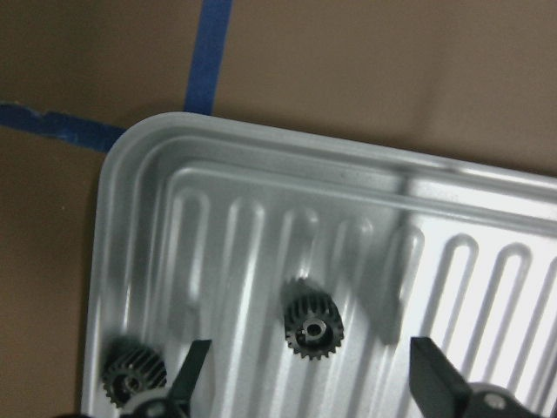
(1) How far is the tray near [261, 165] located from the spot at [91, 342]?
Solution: ~0.091 meters.
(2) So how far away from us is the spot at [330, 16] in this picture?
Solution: ~0.137 meters.
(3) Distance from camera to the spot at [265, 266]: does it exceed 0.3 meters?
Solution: No.
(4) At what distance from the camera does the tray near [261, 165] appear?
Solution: ~0.145 meters.
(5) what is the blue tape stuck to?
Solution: the blue tape is on the brown surface next to the metal tray.
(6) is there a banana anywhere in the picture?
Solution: no
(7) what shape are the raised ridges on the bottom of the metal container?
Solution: long with rounded ends
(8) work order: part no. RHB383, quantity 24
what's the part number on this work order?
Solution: RHB383
